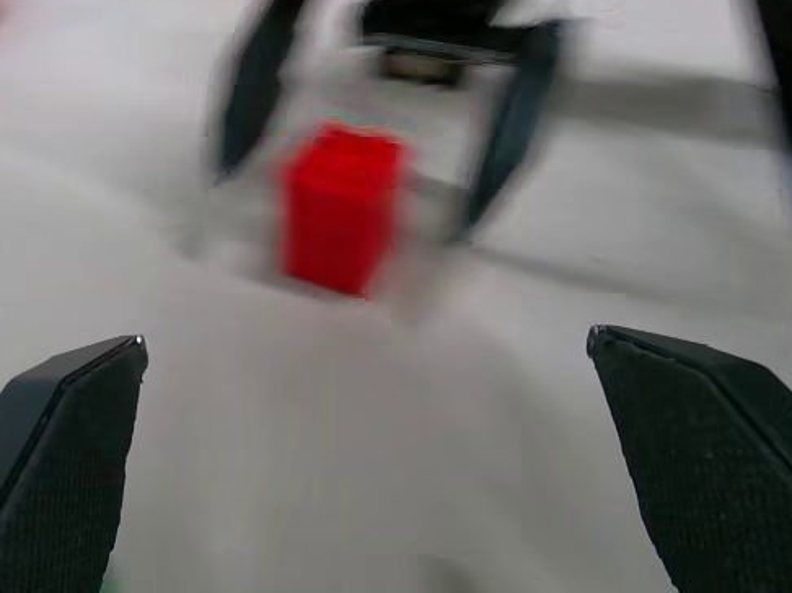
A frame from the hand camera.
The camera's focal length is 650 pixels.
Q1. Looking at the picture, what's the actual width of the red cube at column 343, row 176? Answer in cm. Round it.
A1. Best guess: 3 centimeters.

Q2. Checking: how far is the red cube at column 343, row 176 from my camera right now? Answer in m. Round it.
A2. Close to 0.18 meters.

